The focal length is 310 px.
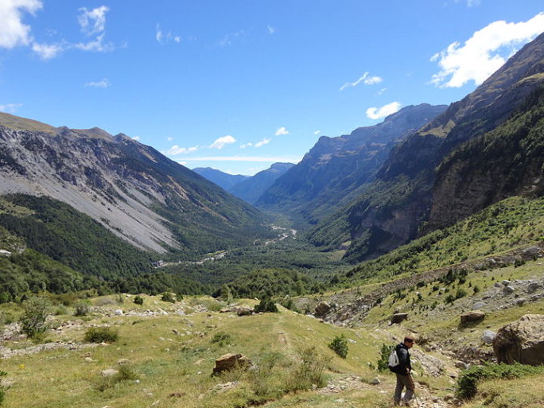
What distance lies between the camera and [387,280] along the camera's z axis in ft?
204

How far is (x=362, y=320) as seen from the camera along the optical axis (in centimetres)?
4691

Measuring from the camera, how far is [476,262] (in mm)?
47079

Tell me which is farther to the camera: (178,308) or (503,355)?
(178,308)

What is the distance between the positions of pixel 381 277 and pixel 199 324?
167 feet

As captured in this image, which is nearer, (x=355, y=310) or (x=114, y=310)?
(x=114, y=310)

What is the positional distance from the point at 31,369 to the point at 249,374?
52.8 ft

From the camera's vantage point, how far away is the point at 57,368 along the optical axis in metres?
21.2

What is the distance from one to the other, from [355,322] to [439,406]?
3796 cm

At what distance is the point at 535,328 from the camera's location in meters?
15.9

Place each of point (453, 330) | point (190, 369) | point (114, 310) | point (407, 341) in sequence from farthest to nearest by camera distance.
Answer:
point (114, 310) > point (453, 330) > point (190, 369) > point (407, 341)

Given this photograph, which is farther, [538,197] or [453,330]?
[538,197]

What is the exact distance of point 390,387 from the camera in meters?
15.0

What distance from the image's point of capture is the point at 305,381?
1504 cm

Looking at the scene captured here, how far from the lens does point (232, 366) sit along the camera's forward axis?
17523 millimetres

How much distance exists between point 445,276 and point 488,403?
39114mm

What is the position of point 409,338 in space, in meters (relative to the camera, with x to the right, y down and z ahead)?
(5.56, 5.44, 12.23)

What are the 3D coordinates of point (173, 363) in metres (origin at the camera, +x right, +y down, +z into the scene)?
(-7.29, 11.85, 22.55)

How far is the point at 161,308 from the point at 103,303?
28.3 ft

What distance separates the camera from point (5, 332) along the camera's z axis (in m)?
29.4

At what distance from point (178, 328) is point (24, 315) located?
15779 millimetres

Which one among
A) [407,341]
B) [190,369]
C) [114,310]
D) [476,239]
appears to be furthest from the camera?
[476,239]

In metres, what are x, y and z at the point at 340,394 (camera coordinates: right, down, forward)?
(3.21, 9.00, 14.29)
